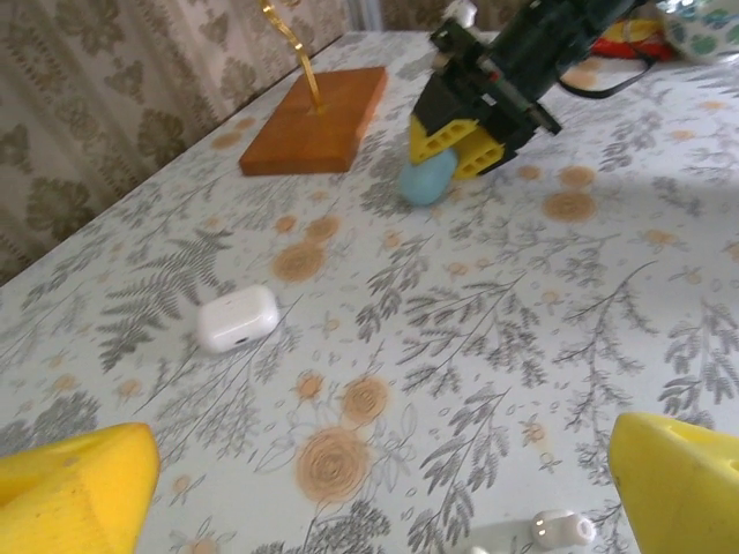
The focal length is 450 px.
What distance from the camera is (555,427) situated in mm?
239

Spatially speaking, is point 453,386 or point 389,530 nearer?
point 389,530

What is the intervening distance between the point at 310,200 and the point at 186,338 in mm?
172

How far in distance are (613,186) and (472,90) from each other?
14.1 cm

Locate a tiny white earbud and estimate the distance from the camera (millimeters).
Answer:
(561, 528), 195 millimeters

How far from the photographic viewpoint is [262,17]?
24.50 inches

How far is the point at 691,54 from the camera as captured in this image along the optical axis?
45.2cm

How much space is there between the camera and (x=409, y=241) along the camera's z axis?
1.186 ft

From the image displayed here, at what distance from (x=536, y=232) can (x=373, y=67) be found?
14.04 inches

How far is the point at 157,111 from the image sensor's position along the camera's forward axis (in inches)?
20.95

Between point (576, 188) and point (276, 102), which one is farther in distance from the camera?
point (276, 102)

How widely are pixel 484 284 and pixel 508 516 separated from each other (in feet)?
0.493

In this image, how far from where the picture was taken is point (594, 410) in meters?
0.240

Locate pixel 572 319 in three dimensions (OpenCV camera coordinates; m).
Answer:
(0.125, 0.026, 0.283)

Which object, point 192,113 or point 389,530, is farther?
point 192,113

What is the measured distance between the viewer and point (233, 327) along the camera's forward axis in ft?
1.011

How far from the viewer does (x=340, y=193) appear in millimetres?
427

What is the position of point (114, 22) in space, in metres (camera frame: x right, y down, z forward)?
(-0.273, -0.269, 0.470)
